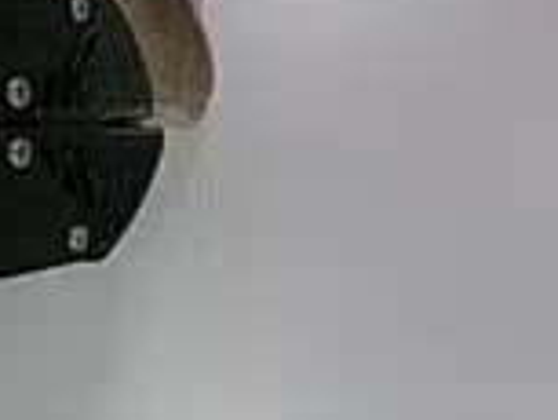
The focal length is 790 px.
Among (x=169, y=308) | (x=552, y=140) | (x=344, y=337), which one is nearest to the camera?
(x=169, y=308)

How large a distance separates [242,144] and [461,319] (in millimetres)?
147

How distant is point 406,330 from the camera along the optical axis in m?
0.35

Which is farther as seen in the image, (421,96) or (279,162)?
(421,96)

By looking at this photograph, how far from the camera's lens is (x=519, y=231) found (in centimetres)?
40.9

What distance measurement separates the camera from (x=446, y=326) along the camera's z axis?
37.0cm

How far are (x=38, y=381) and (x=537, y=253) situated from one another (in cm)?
26.8

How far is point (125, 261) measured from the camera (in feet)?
0.89

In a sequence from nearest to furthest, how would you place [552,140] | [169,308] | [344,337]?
1. [169,308]
2. [344,337]
3. [552,140]

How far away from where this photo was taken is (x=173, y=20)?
10.50 inches

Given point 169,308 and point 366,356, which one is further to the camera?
point 366,356

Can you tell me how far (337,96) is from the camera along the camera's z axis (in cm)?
33.2

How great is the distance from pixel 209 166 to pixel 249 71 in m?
0.04

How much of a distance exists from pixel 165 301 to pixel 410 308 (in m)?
0.12

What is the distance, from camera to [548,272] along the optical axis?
42.6 cm

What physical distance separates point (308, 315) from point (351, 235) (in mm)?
39

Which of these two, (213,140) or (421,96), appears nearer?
(213,140)

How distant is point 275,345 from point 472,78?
6.85 inches

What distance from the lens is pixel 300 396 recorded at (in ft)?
1.03

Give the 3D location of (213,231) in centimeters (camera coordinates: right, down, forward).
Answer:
(-2.2, 0.7, 29.2)

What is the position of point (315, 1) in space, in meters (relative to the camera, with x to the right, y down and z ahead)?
(0.015, -0.087, 0.326)

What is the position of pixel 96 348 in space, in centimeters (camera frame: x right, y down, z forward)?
(-5.4, 4.2, 26.4)

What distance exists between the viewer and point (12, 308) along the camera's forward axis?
24.9cm
